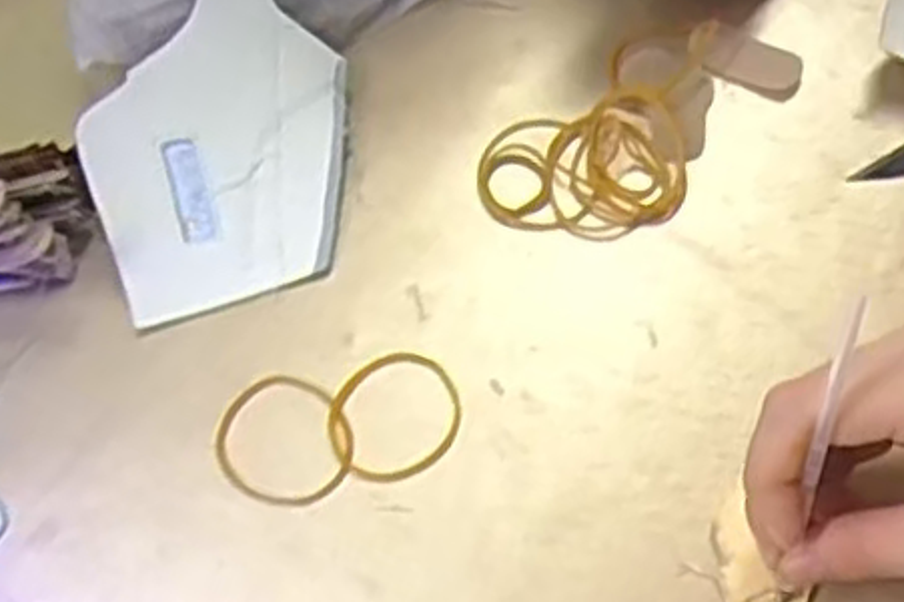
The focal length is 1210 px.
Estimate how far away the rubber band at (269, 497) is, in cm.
37.6
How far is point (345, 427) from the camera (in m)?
0.38
